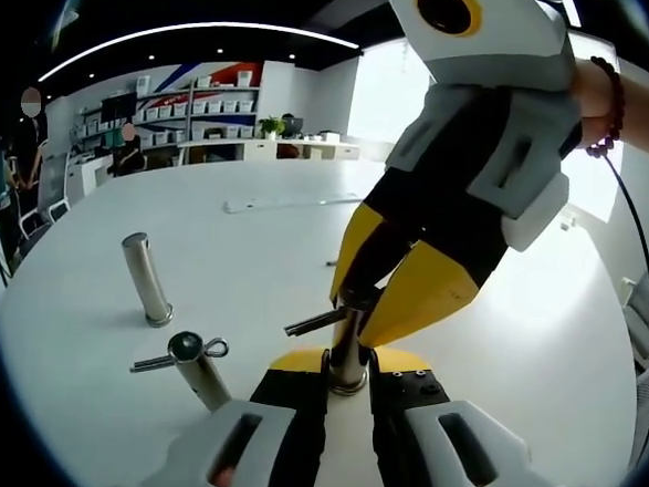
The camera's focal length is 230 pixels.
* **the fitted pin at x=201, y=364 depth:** 5.9 centimetres
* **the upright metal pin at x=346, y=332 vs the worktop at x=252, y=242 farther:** The worktop
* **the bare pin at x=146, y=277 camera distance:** 11.7 centimetres
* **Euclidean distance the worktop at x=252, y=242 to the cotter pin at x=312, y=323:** 19.4 centimetres
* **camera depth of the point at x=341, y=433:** 8.8 centimetres
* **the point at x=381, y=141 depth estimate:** 337.5 centimetres
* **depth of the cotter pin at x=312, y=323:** 8.3 centimetres
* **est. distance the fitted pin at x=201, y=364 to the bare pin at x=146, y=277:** 9.6 centimetres
